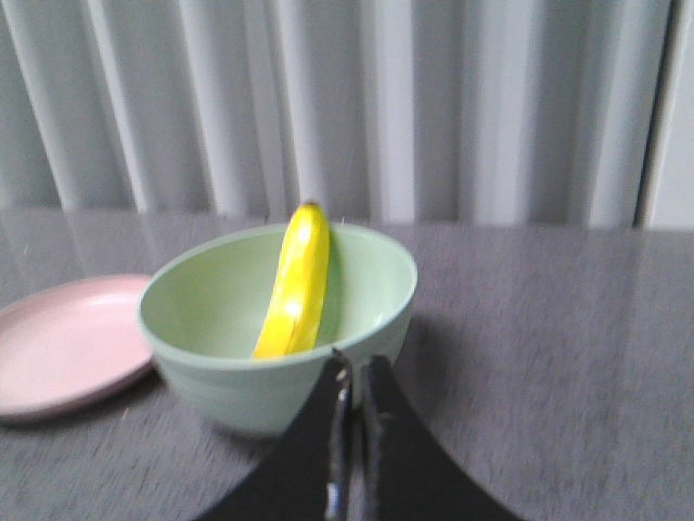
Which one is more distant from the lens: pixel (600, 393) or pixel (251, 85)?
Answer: Pixel (251, 85)
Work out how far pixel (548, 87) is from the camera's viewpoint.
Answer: About 61.2 cm
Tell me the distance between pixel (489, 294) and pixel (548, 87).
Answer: About 26.2 cm
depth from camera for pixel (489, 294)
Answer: About 52.4 cm
